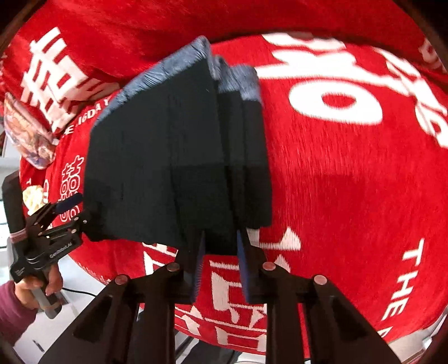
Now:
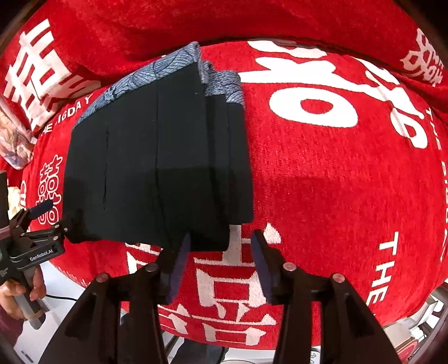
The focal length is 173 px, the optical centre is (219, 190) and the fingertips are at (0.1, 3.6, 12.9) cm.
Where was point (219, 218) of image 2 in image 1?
[234, 219]
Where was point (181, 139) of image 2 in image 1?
[193, 138]
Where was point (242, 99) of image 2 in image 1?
[259, 96]
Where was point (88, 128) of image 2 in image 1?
[105, 129]
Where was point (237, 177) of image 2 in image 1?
[253, 177]
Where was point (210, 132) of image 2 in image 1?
[225, 130]
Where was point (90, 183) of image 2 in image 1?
[108, 182]
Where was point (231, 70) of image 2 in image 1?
[246, 66]
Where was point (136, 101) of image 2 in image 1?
[148, 101]
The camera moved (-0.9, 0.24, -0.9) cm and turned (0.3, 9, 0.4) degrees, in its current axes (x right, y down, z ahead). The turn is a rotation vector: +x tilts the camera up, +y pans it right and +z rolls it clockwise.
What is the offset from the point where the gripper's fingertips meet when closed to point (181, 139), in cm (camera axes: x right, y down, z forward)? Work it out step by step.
In image 1: (193, 138)
Lens distortion: too large to triangulate
Estimated depth ~ 12.4 cm
Right of the camera ~ -2.9 cm
Down from the camera ~ -3.9 cm
From the fingertips = (right, down, depth) - fingertips = (-2.9, -3.9, 12.4) - (0.1, 3.6, 12.9) = (-3.0, -7.5, -0.5) cm
If I closed now, would that point be between the fingertips? no
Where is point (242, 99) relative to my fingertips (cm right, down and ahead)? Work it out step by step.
In image 1: (259, 96)
Lens distortion: too large to triangulate
Estimated depth ~ 15.4 cm
Right of the camera ~ 2.2 cm
Down from the camera ~ -9.0 cm
From the fingertips = (right, down, depth) - fingertips = (2.2, -9.0, 15.4) - (0.1, 3.6, 12.9) = (2.1, -12.6, 2.5) cm
If I closed now, would that point be between the fingertips? no
